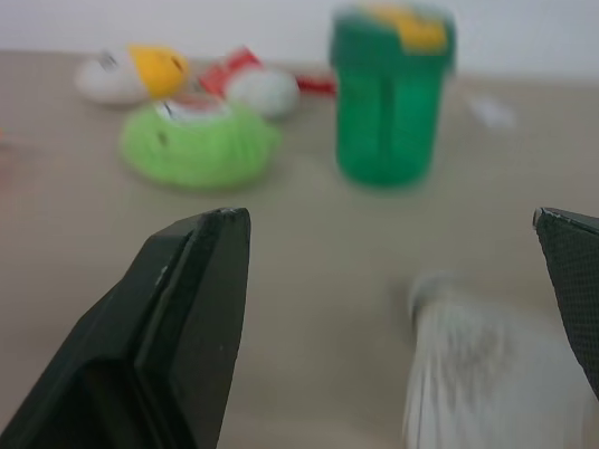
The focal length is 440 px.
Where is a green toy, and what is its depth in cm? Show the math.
Location: (193, 141)
Opposite edges: (123, 128), (271, 155)
Size in pixels = √((271 - 123)² + (155 - 128)²) = 150 px
True size ≈ 10.1 cm
Depth = focal length × true size / size in pixels = 440 × 10.1 / 150 = 29.6 cm
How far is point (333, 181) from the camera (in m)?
0.34
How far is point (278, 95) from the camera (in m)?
0.39
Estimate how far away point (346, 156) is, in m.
0.32
